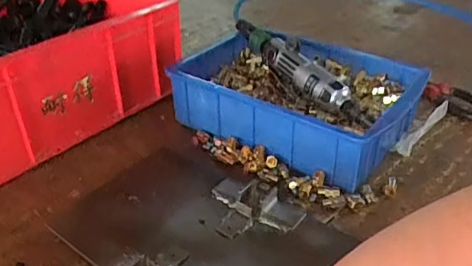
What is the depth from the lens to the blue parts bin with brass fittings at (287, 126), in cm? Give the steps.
Opposite edges: (174, 65), (391, 148)
True span across the line of sight ≈ 30.8 cm
Span in the image = √((391 - 174)² + (148 - 65)²) = 232 px
Focal length ≈ 470 px
Distance from the camera = focal length · true span / span in the image = 470 · 30.8 / 232 = 62.4 cm
